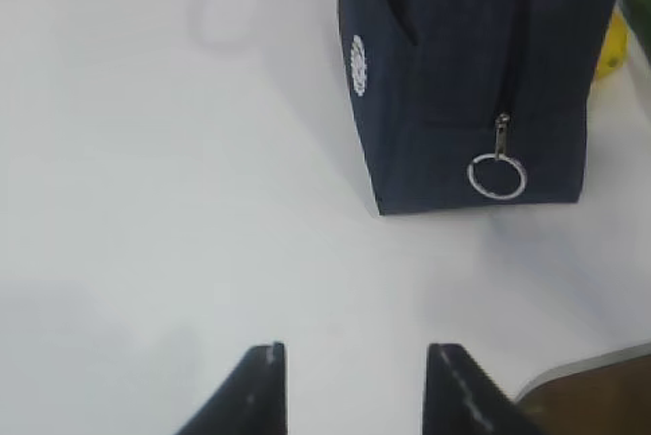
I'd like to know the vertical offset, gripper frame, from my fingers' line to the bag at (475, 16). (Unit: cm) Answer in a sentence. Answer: Offset is 5.0 cm up.
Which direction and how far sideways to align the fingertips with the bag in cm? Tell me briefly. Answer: Estimate: 5.5 cm to the right.
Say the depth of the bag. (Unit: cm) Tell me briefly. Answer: About 29.5 cm from the camera.
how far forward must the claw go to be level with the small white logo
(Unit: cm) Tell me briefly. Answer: 31.1 cm more.
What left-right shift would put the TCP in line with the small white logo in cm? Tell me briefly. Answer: Something like 0.6 cm to the right.
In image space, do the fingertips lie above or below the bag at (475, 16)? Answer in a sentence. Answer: The fingertips appear below the bag at (475, 16) in the image.
